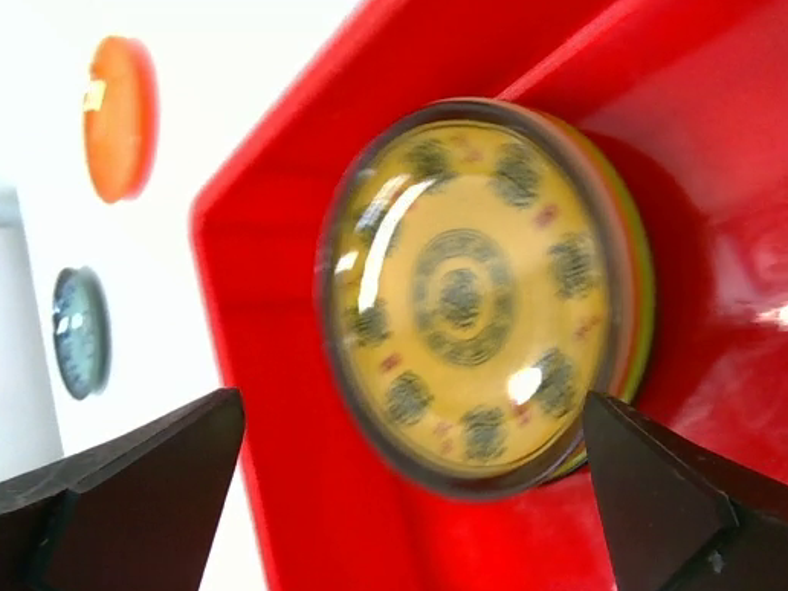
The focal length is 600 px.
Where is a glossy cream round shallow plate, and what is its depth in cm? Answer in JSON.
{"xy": [475, 271], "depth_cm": 21.6}
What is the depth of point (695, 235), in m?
0.203
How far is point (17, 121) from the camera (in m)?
0.717
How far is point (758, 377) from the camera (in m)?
0.192
